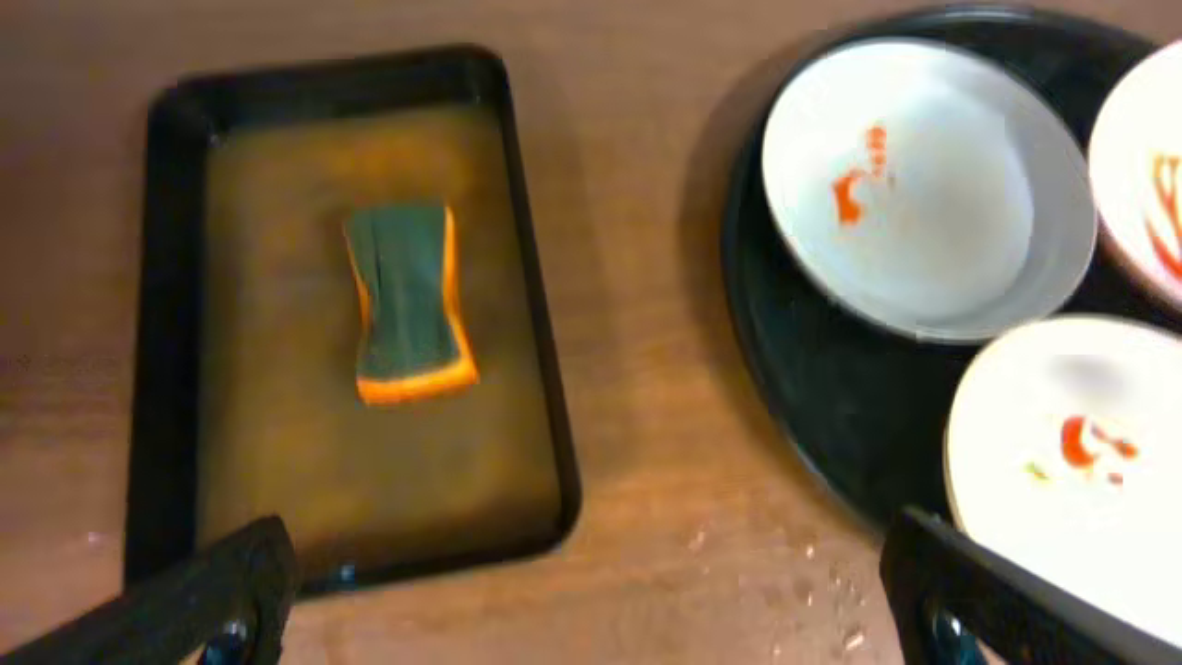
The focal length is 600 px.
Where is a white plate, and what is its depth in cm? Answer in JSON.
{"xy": [926, 169], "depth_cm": 35.4}
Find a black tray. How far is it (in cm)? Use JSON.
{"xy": [856, 385], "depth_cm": 31.2}
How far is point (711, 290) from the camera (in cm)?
32.9
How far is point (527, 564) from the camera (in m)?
0.281
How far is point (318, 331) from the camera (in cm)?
30.9
